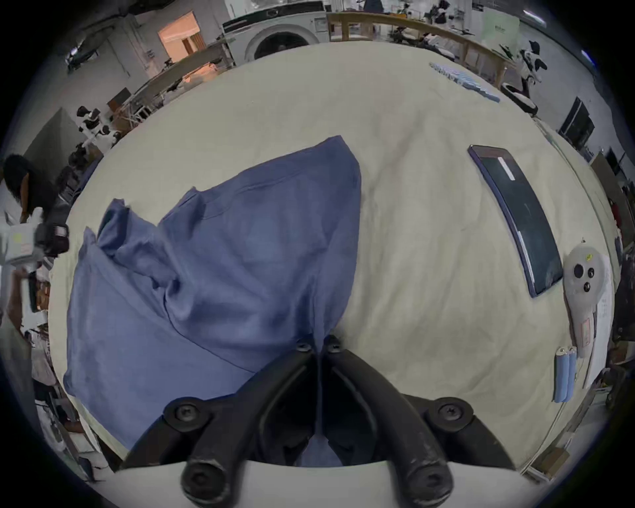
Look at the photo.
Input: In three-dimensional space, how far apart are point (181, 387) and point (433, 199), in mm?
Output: 344 mm
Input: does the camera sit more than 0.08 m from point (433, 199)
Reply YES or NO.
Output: YES
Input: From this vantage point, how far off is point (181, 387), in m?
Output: 0.157 m
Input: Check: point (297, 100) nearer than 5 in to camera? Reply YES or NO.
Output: NO
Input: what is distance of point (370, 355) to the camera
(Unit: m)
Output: 0.110 m
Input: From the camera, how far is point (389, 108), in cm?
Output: 18.1 cm
